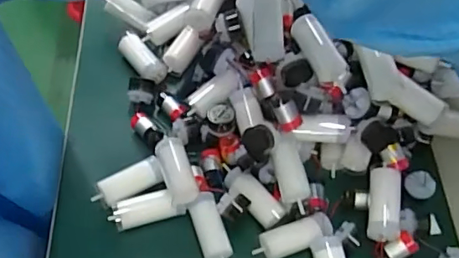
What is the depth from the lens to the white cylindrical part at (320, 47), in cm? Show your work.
Edge pixels: (300, 15), (342, 89)
Physical span across the view ≈ 5.9 cm
Span in pixels = √((342 − 300)² + (89 − 15)²) = 85 px
Focal length ≈ 520 px
Depth = focal length × physical span / span in pixels = 520 × 5.9 / 85 = 36.1 cm
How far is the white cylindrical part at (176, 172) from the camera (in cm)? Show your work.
Edge pixels: (163, 137), (188, 207)
Physical span across the view ≈ 5.3 cm
Span in pixels = √((188 − 163)² + (207 − 137)²) = 74 px
Depth = focal length × physical span / span in pixels = 520 × 5.3 / 74 = 37.2 cm
